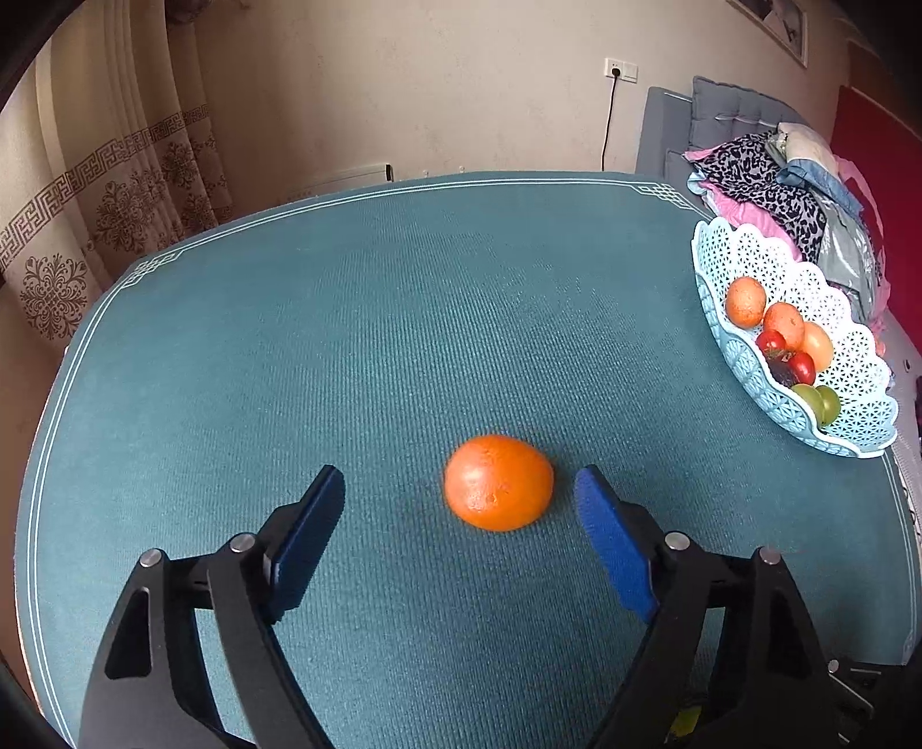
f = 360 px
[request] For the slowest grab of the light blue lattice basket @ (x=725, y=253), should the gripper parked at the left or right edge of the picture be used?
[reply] Left.
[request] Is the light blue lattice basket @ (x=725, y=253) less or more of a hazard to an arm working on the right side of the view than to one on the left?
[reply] More.
